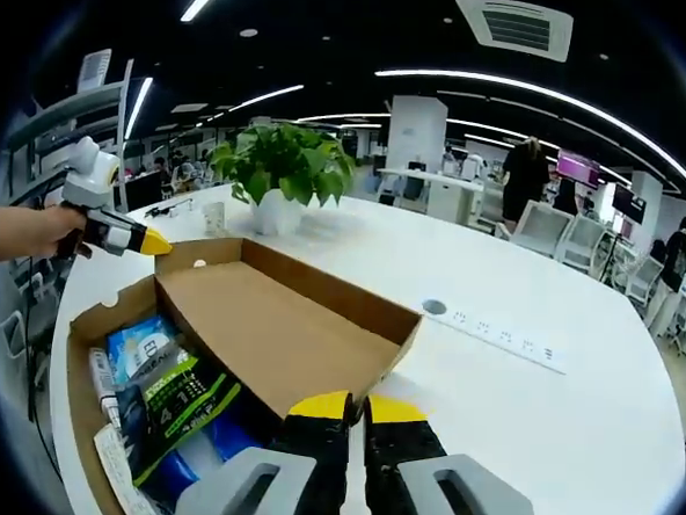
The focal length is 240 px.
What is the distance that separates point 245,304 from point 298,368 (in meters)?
0.11

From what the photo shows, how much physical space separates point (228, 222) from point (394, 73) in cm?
412.5

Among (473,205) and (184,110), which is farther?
(184,110)

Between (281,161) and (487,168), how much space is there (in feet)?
20.01

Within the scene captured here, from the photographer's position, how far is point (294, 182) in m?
0.52

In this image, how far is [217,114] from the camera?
198.42 inches

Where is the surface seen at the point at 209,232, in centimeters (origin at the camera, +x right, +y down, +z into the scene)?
(-40.0, -8.1, 65.5)

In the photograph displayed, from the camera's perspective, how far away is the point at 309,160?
1.612ft

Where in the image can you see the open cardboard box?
[84,328]

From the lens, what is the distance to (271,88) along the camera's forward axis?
449.9 cm

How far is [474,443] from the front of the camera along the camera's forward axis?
161 mm

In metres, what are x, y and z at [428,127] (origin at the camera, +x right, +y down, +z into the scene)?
(1.842, -2.960, 4.701)

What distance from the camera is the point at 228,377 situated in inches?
5.79

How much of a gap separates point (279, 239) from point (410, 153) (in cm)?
530.5

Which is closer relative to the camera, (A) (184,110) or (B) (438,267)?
(B) (438,267)

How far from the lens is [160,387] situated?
144 millimetres

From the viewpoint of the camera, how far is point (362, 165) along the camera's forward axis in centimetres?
530.4

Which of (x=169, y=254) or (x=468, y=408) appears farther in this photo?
(x=169, y=254)
